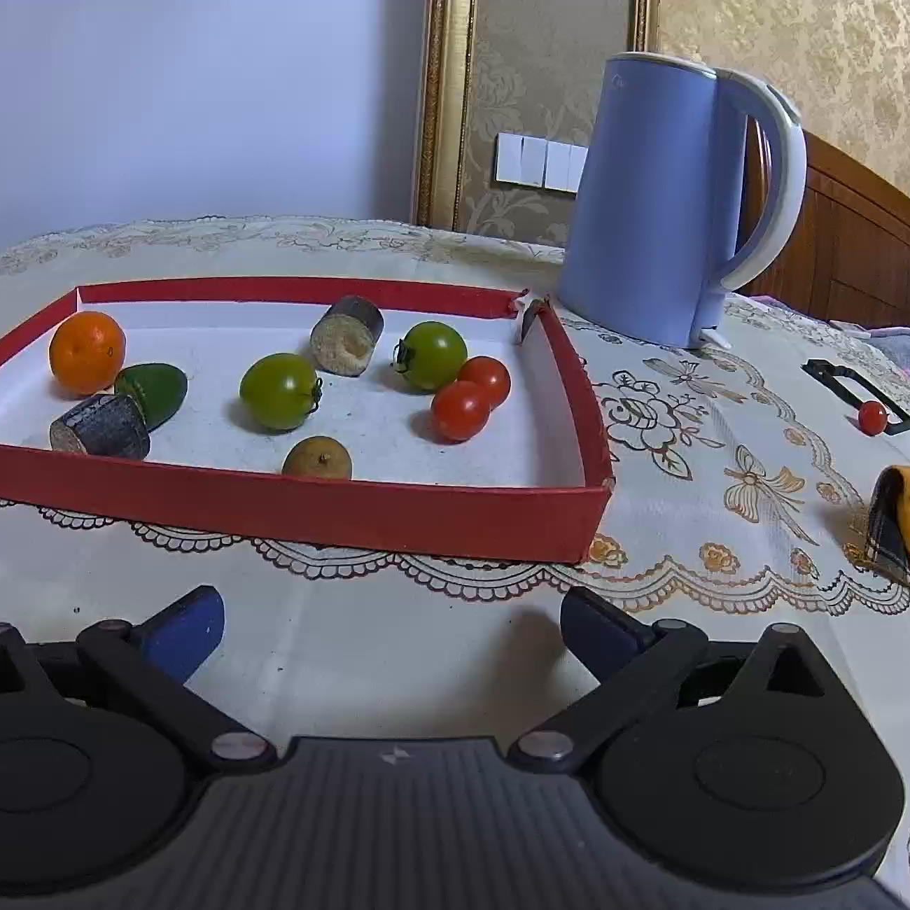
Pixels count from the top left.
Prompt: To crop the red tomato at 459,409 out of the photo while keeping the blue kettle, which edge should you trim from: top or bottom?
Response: Bottom.

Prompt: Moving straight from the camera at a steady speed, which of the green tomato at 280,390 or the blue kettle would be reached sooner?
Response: The green tomato.

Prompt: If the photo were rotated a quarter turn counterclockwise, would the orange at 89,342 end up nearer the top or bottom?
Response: Bottom.

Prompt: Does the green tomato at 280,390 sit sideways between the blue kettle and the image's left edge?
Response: Yes.

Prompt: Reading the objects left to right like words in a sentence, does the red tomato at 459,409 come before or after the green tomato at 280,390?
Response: After.

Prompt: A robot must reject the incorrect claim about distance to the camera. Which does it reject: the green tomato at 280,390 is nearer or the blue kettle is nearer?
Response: The blue kettle is nearer.

